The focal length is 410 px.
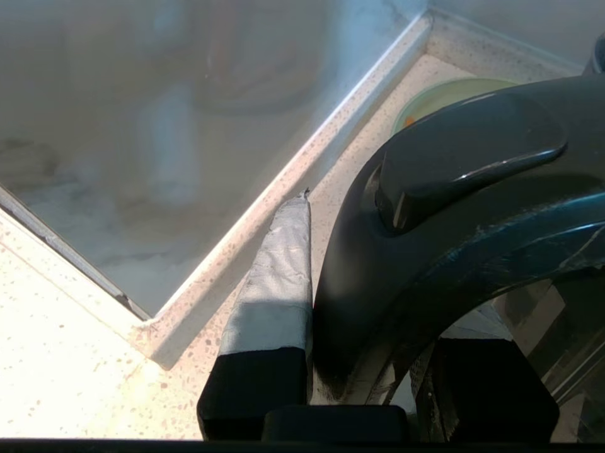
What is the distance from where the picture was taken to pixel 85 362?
297mm

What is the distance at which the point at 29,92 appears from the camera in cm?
13.2

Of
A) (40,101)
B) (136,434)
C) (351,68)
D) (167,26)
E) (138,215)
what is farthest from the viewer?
(351,68)

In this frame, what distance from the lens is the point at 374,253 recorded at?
8.6 centimetres

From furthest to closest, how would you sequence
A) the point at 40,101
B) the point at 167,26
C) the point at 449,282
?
the point at 167,26
the point at 40,101
the point at 449,282

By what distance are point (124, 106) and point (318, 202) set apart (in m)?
0.21

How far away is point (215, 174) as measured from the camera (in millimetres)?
250

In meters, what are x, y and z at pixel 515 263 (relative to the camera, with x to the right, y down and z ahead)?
(0.038, 0.007, 0.072)

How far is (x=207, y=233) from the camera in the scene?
274mm

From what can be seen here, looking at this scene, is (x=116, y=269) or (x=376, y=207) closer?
(x=376, y=207)

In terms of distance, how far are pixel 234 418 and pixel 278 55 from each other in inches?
8.93

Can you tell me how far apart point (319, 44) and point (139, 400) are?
280mm

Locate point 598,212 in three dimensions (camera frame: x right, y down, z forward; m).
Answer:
(0.050, -0.002, 0.067)

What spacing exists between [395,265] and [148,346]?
0.23m

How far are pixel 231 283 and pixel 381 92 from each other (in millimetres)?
240

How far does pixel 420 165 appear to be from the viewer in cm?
8.5

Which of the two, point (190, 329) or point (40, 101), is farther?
point (190, 329)

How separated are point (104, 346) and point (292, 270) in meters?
0.26

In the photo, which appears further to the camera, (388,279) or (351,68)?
(351,68)

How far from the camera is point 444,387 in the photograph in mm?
80

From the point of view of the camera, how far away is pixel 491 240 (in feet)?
0.23

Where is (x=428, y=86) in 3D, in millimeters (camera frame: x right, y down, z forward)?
(136, -150, 434)

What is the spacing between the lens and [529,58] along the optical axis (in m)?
0.36
